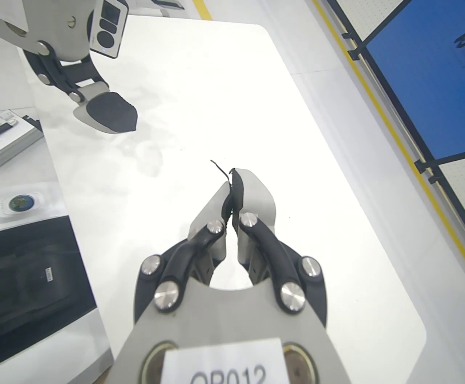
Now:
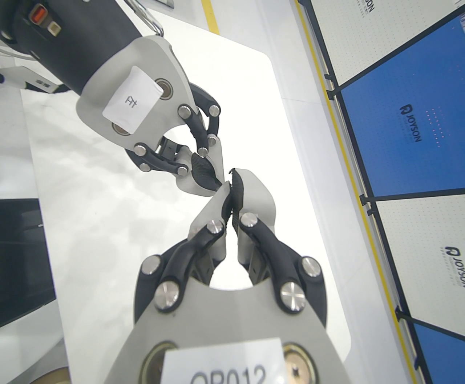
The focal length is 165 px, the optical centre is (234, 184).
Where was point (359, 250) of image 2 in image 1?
[425, 227]
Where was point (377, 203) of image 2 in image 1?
[442, 166]
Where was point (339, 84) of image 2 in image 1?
[362, 39]
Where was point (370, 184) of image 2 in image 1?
[426, 146]
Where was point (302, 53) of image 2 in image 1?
[311, 19]
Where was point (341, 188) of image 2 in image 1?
[387, 158]
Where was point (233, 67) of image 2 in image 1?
[227, 48]
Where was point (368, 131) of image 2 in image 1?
[412, 83]
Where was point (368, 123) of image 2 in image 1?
[409, 74]
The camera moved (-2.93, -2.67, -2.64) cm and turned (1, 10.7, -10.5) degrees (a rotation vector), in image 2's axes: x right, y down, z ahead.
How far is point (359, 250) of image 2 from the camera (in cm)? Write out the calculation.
Same point in image 1: (425, 227)
Lens distortion: small
Without the rotation = (425, 227) rotated by (-1, -10.7, 10.5) degrees = (357, 249)
Shift in x = 357 - 359 = -2 px, too small to triangulate
Estimated depth ≈ 175.2 cm
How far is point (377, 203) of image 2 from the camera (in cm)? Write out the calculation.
Same point in image 1: (442, 166)
Lens distortion: small
Without the rotation = (442, 166) rotated by (-1, -10.7, 10.5) degrees = (377, 201)
Shift in y = 201 - 203 = -2 px, too small to triangulate
Estimated depth ≈ 189.4 cm
